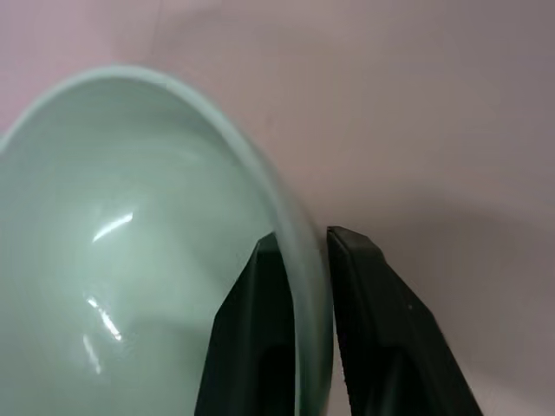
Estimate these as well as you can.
<question>Which is at a greater distance from the camera, pixel x=316, y=359 or pixel x=98, y=338?
A) pixel x=316, y=359
B) pixel x=98, y=338</question>
<answer>B</answer>
<question>Tell me how far it is between pixel x=112, y=173 and pixel x=212, y=344.
A) 85 mm
B) 176 mm</question>
<answer>A</answer>
<question>Depth estimate for pixel x=94, y=291, please.
A) 140 mm
B) 256 mm</question>
<answer>A</answer>
<question>Say which is more distant from the camera: pixel x=349, y=237 or pixel x=112, y=173.
A) pixel x=112, y=173
B) pixel x=349, y=237</question>
<answer>A</answer>
<question>what is distance between pixel x=98, y=338 and pixel x=71, y=256
A) 17 mm
B) 35 mm</question>
<answer>B</answer>
